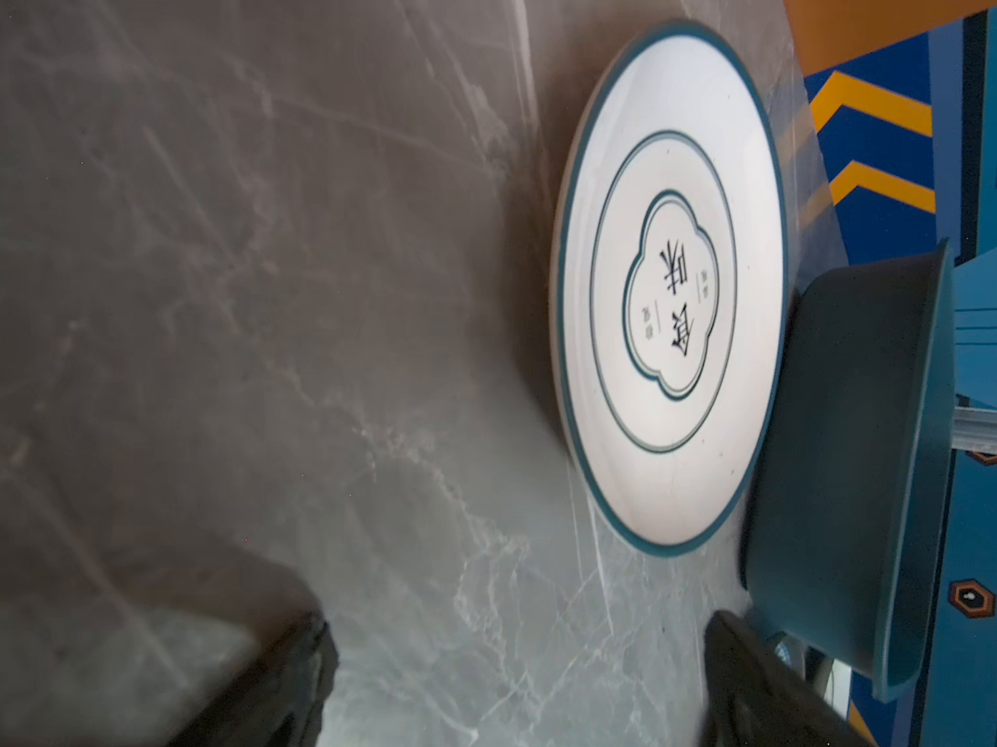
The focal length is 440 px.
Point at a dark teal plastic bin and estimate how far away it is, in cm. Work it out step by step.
Pixel: (846, 518)
Opposite edges: (828, 654), (878, 262)
Span in pixels = sqrt((878 - 828)^2 + (654 - 262)^2) = 395 px
Actual span ≈ 20.8 cm
Depth = focal length * actual span / span in pixels = 440 * 20.8 / 395 = 23.2 cm
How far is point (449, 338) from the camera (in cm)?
11.5
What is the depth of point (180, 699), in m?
0.081
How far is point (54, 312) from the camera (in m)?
0.066
